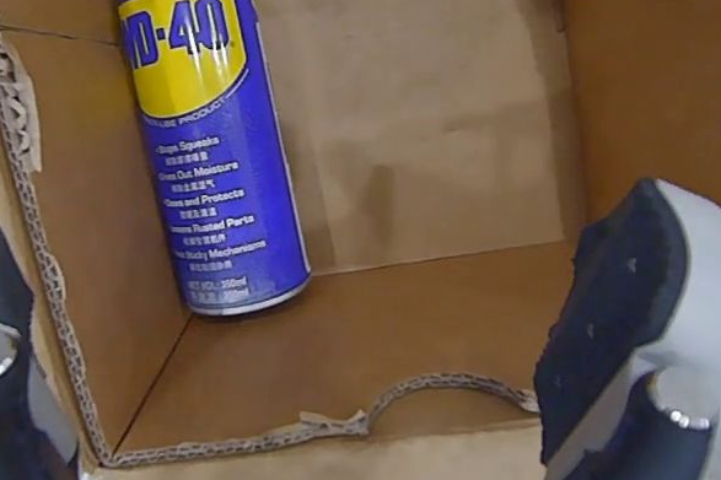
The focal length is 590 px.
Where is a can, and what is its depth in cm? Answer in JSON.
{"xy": [206, 128], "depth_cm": 25.8}
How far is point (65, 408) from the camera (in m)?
0.183
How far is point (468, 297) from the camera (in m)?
0.267
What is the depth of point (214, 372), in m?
0.238
